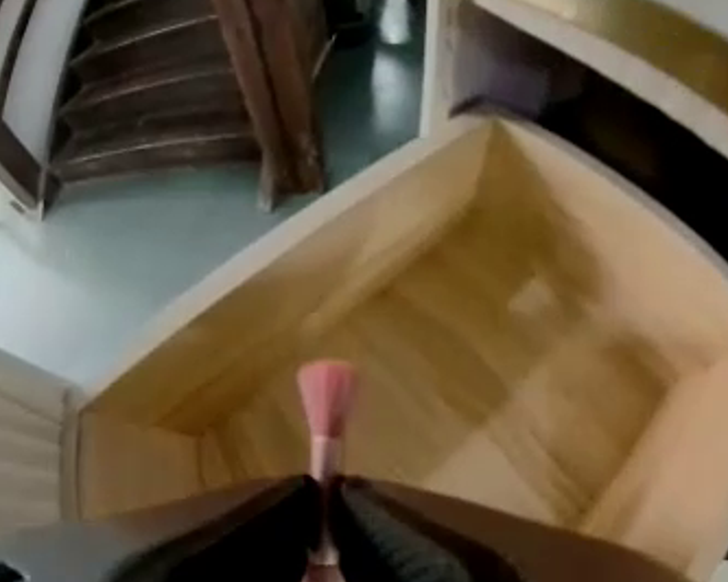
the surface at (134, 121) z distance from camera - 102.2 cm
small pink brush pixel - (324, 403)
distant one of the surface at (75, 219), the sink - Can't see any sink
